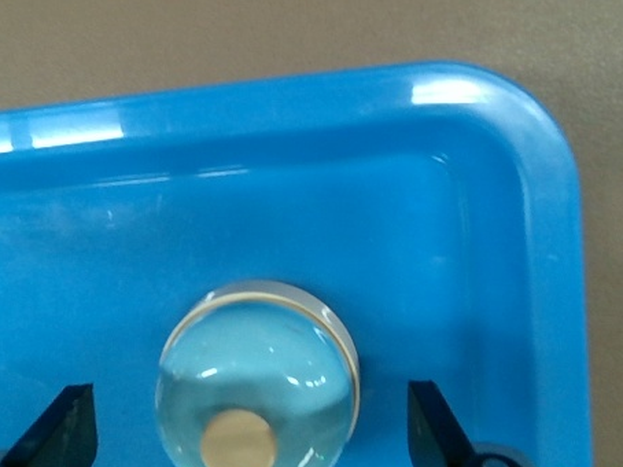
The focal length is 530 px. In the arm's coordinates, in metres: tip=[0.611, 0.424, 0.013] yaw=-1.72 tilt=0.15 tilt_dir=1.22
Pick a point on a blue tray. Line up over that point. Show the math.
Blue tray: at (30, 247)
Going straight down, the gripper lands at: (250, 392)
Offset right in the image ≈ -0.080 m
Offset up in the image ≈ 0.042 m
Image right, in the arm's axes = (cos(yaw), sin(yaw)) = (cos(-1.72), sin(-1.72)) = (-0.149, -0.989)
Image up, in the arm's axes = (-sin(yaw), cos(yaw)) = (0.989, -0.149)
Move = offset right · image right + offset up · image up = -0.080 · (-0.149, -0.989) + 0.042 · (0.989, -0.149) = (0.053, 0.073) m
Goal = tip + move = (0.611, 0.424) + (0.053, 0.073) = (0.664, 0.497) m
Distance to move = √(0.053² + 0.073²) = 0.090 m
Lined up to begin with (within 0.02 m)? 0.090 ≥ 0.02, so no
